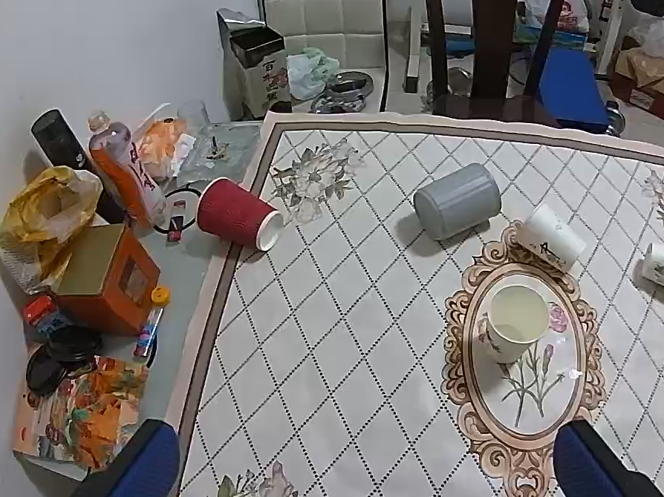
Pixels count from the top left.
Is the list [the red cup at pixel (x=230, y=213), the grey cup at pixel (x=453, y=202)] already sorted by image x from smallest to largest, with x growing rightward?
Yes
Which direction, left or right in the image, do you nudge the red cup at pixel (x=230, y=213) to move it farther from the grey cup at pixel (x=453, y=202)?
Left
